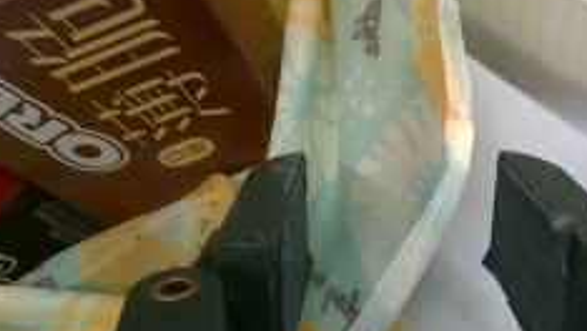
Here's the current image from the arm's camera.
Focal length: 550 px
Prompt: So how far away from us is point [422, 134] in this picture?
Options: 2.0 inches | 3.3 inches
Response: 3.3 inches

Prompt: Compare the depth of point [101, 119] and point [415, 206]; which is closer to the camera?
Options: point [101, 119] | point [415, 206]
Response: point [415, 206]

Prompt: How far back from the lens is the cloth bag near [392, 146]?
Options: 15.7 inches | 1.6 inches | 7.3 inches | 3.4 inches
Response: 3.4 inches

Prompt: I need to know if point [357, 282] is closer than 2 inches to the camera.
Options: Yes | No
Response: No

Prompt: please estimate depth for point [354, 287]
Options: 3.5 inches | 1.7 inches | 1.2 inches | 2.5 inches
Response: 3.5 inches

